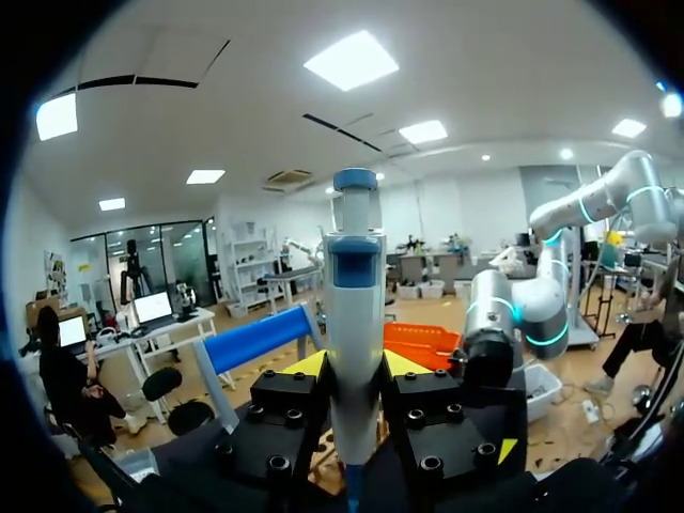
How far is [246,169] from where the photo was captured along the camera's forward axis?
3.233 m

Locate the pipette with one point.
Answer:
[355,310]

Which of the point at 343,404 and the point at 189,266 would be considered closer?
the point at 343,404

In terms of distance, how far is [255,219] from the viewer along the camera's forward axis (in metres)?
4.837

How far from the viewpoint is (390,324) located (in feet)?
2.696

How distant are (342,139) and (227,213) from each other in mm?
3016

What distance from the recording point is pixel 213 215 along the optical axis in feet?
15.240

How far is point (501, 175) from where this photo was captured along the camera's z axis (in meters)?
4.110

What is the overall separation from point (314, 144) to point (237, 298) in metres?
3.423

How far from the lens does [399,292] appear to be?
4.026m

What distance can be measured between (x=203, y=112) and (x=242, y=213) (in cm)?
327.6

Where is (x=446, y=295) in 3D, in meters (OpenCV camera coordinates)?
(1.650, 0.495, 3.779)

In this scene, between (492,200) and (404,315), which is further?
(492,200)

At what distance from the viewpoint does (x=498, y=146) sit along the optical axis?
2.910 metres

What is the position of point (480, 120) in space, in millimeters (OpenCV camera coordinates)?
(1719, -1994, 2230)

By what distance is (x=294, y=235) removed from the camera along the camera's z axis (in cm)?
569.7

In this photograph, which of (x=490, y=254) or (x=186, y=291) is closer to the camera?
(x=186, y=291)

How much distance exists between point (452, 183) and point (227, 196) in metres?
5.156
